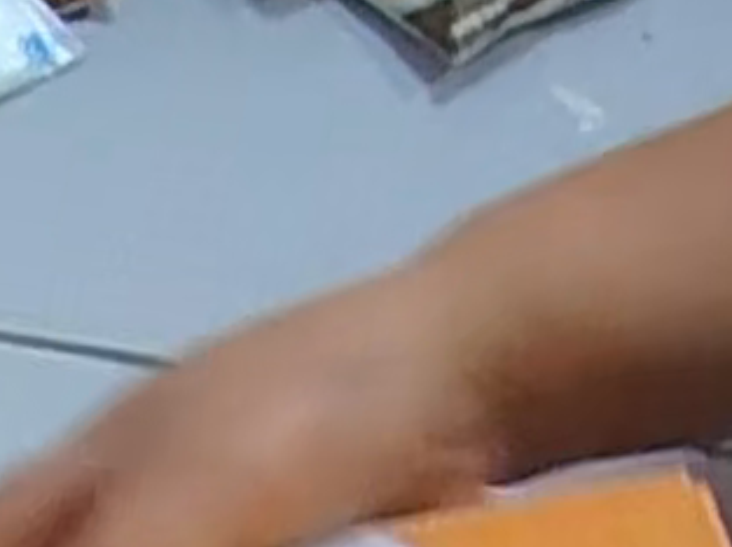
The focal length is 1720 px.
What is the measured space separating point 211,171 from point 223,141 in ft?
0.040

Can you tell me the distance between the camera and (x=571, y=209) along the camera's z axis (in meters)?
0.395

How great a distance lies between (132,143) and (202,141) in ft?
0.082

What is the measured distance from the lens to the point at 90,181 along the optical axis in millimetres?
611

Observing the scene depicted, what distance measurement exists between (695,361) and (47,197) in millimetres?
287

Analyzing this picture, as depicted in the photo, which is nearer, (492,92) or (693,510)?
(693,510)

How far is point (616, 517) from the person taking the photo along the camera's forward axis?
1.190ft

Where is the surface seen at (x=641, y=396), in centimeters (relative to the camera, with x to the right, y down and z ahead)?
(6.3, 2.8, 39.4)

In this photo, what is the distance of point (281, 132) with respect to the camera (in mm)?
622

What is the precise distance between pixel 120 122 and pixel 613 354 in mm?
285

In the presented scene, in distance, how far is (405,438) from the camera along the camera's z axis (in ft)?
1.214

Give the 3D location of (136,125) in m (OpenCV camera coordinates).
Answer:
(-0.083, -0.053, 0.619)

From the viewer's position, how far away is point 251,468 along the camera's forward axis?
0.351 meters

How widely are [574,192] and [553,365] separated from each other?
0.045 metres

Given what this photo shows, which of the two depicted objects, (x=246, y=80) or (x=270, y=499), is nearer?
(x=270, y=499)

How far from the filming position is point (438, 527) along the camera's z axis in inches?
14.61

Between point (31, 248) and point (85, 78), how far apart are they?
0.230 feet

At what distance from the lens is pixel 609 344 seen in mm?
383

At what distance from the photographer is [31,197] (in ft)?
1.979

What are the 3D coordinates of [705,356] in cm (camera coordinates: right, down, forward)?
(7.7, 1.9, 39.3)
